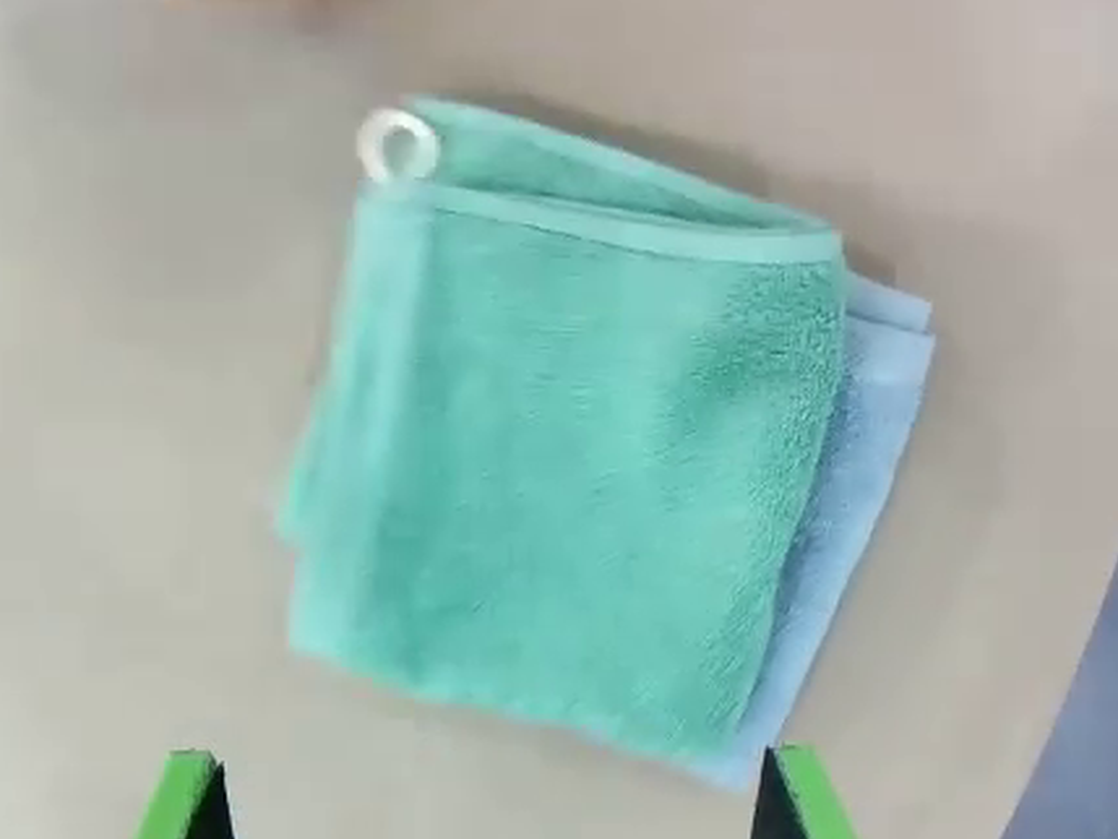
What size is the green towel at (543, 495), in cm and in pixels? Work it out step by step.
Actual span ≈ 19.4 cm
Edges: (487, 705), (634, 157)
Apparent span = √((634 − 487)² + (705 − 157)²) = 567 px
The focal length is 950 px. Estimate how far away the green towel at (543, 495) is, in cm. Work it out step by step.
Distance from the camera = focal length × actual span / apparent span = 950 × 19.4 / 567 = 32.5 cm
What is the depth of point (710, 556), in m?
0.30
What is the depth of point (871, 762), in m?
0.34
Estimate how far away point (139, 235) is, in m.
0.38
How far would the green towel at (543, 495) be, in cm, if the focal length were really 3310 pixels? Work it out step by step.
Distance from the camera = focal length × actual span / apparent span = 3310 × 19.4 / 567 = 113.3 cm
